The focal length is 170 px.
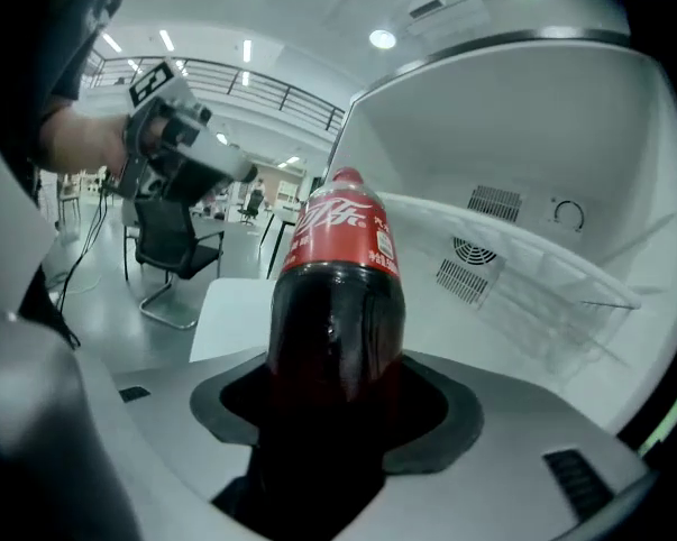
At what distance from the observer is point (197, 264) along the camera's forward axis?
101.8 centimetres

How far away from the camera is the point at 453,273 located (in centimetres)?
27.9

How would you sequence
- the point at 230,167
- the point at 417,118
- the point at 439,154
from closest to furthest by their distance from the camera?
the point at 230,167 < the point at 417,118 < the point at 439,154

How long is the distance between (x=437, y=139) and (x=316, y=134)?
4.724 meters

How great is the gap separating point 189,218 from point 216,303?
2.786ft

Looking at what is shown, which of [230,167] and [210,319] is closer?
[230,167]

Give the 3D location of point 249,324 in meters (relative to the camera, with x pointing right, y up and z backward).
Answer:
(-0.199, -0.123, -0.346)

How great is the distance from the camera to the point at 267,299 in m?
0.454

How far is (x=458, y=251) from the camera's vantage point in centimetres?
26.9

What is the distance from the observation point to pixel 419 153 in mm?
275

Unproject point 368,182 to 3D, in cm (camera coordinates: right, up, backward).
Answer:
(5.9, 17.1, -30.5)

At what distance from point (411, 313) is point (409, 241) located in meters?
0.157

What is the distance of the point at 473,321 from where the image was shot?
9.36 inches

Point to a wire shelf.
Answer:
(512, 264)

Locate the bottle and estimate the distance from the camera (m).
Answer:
(335, 305), 0.073 m

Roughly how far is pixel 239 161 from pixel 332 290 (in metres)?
0.155

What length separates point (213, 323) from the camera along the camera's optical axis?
0.302 meters

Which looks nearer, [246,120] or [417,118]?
[417,118]

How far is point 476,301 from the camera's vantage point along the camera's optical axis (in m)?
0.238
